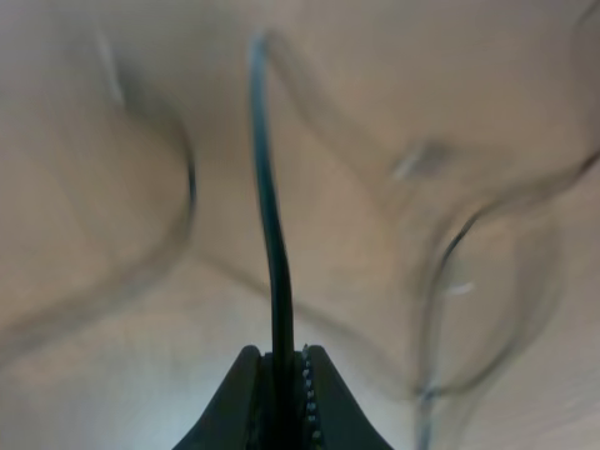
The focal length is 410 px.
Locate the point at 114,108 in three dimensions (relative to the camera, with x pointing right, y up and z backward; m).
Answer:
(-0.142, 0.090, -0.304)

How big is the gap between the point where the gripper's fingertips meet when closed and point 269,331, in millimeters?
212

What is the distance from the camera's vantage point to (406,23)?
37.2cm

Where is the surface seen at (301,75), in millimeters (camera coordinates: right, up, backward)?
(1, 126, -341)

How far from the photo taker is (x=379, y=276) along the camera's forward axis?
326 mm

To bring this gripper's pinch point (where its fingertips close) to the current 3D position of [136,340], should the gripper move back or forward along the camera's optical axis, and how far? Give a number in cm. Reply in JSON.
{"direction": "forward", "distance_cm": 18.6}

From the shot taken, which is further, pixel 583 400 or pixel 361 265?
pixel 583 400

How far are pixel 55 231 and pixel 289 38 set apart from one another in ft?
0.79

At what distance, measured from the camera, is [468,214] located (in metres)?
0.35

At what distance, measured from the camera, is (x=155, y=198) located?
0.984 ft

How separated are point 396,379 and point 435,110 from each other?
22.9 centimetres

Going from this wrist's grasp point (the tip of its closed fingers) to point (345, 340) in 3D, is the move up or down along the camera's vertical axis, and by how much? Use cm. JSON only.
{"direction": "down", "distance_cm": 5.5}

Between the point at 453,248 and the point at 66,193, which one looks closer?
the point at 66,193

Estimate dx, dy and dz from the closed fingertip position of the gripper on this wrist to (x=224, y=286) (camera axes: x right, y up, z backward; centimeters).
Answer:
(-5.2, -1.2, -20.5)

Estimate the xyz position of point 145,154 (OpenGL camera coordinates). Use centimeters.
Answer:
(-11.7, 5.4, -30.4)

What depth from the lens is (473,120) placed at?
1.209 feet

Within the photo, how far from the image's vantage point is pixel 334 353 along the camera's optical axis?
1.012ft

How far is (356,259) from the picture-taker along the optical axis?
1.064 ft

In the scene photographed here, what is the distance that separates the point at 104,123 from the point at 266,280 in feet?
0.56

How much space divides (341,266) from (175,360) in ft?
0.46

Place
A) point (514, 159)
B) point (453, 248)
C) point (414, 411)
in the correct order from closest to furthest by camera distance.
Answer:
point (414, 411) → point (453, 248) → point (514, 159)

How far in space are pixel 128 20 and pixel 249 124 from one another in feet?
0.42

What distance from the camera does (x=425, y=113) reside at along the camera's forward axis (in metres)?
0.36

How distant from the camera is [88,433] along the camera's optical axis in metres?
0.27

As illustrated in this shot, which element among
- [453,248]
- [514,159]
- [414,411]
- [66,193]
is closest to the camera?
[66,193]

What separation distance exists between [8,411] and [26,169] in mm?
166
